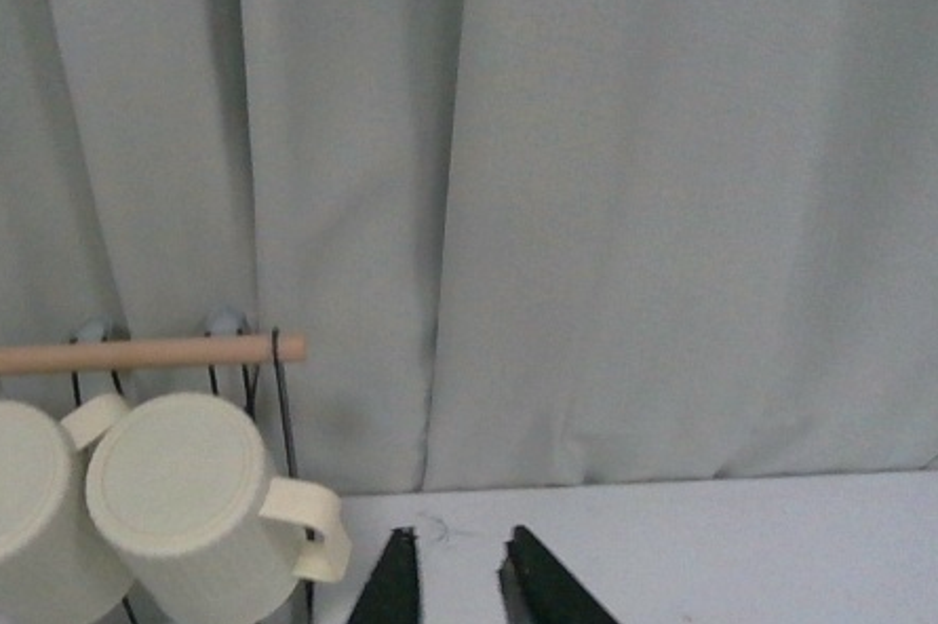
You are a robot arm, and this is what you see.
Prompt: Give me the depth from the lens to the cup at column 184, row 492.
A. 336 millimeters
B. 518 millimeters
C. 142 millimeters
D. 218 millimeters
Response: A

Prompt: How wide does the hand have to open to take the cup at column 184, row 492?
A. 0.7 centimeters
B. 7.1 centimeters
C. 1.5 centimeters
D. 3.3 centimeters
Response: B

